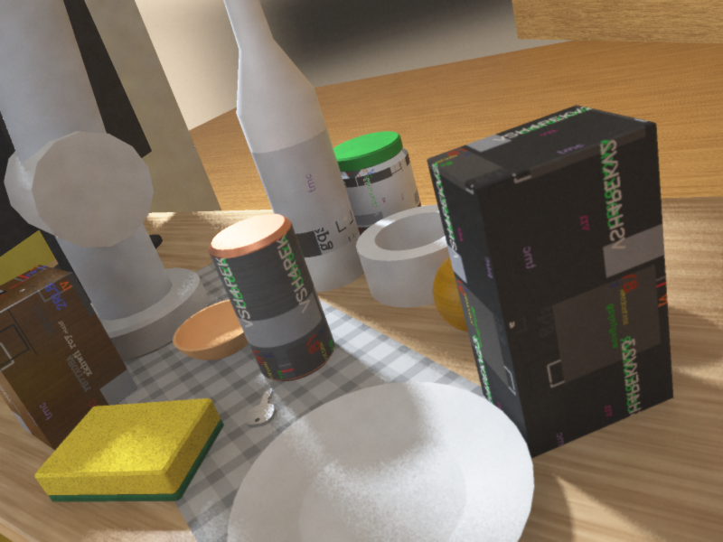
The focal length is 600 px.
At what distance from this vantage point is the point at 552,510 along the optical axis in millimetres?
313

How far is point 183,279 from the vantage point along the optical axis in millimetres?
644

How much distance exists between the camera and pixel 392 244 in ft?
1.95

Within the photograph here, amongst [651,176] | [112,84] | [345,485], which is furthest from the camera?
[112,84]

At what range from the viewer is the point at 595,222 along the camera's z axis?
29.5 centimetres

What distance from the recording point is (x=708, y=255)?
18.71 inches

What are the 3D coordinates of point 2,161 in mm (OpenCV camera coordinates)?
(-435, -133, 728)

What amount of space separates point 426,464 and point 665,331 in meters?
0.16

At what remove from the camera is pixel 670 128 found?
242.6 centimetres

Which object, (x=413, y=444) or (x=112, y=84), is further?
(x=112, y=84)

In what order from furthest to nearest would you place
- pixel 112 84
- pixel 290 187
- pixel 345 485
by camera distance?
pixel 112 84, pixel 290 187, pixel 345 485

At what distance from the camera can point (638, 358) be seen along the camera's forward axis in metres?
0.34

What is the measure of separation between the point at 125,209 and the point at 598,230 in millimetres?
425

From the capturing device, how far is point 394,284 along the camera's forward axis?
20.71 inches

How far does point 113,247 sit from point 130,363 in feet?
0.38

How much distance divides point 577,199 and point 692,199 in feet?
1.13

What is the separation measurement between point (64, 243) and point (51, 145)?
0.10 metres

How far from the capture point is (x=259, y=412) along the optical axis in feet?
1.49

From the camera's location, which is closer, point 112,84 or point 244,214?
point 244,214

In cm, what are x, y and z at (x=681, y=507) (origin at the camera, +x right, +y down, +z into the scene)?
(15.7, 11.6, 29.5)

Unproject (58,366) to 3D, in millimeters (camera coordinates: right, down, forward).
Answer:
(-245, 77, 485)

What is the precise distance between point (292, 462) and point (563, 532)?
16.7 cm

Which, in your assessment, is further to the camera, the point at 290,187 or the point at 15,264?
the point at 15,264
